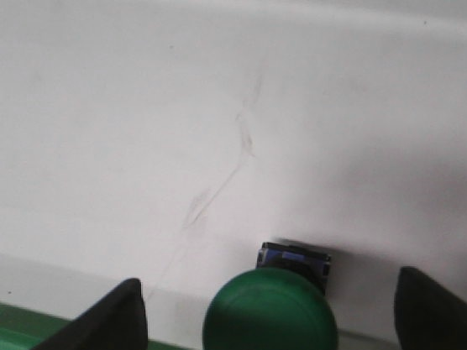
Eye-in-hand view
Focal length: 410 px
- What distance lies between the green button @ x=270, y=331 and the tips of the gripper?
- 7mm
